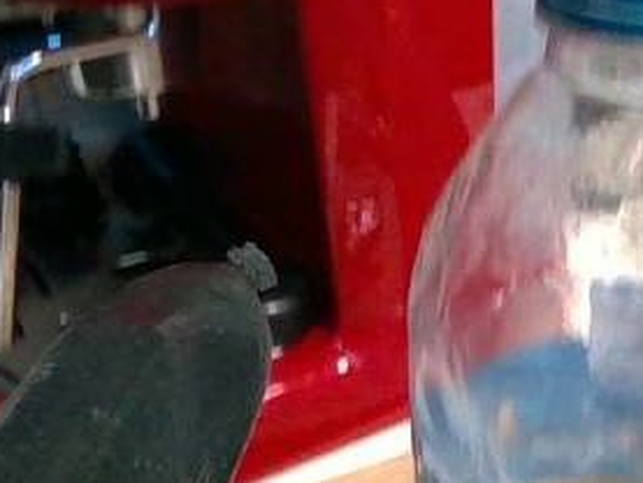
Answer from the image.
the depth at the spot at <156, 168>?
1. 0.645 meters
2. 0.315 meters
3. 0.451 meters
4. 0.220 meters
3
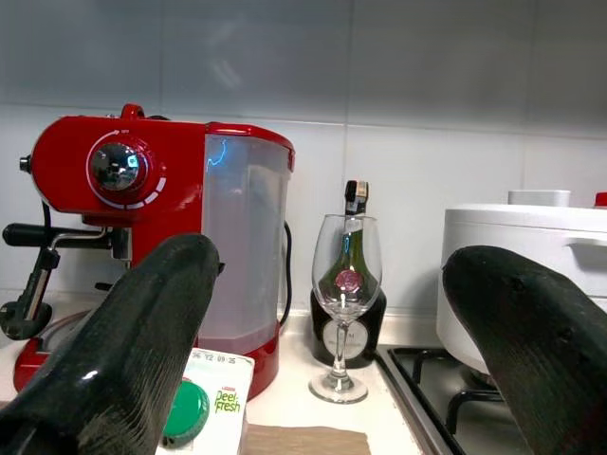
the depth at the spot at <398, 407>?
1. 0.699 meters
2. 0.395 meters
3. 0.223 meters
2
